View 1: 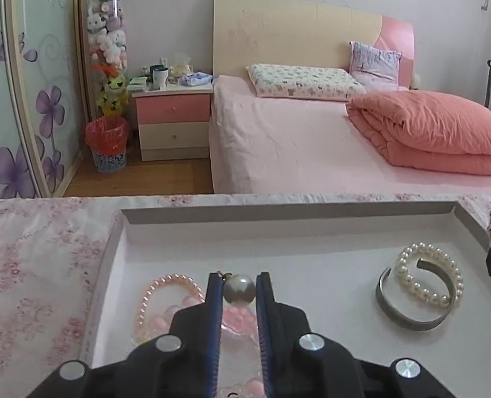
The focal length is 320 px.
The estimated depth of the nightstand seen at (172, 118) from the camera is 1.76m.
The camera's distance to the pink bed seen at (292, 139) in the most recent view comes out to 1.21m.
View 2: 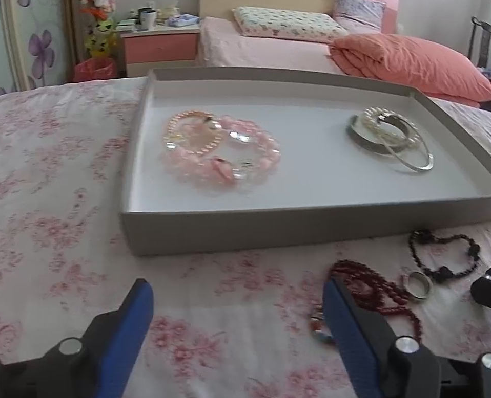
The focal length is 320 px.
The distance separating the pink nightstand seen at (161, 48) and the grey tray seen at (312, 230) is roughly 1.82m.
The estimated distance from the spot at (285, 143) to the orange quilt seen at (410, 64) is 1.10m.
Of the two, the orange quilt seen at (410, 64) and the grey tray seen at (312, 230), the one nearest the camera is the grey tray.
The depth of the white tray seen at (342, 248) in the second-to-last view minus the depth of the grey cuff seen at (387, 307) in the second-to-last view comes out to 0.06m.
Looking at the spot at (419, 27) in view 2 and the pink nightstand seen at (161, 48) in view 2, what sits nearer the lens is the pink nightstand seen at (161, 48) in view 2.
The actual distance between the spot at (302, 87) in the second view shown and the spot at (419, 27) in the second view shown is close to 2.67m.
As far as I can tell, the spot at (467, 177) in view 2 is 0.27m from the camera.
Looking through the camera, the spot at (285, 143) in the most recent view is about 0.27m away.
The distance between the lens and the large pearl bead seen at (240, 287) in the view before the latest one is 0.12m.
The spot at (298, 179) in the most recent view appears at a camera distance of 0.23m.
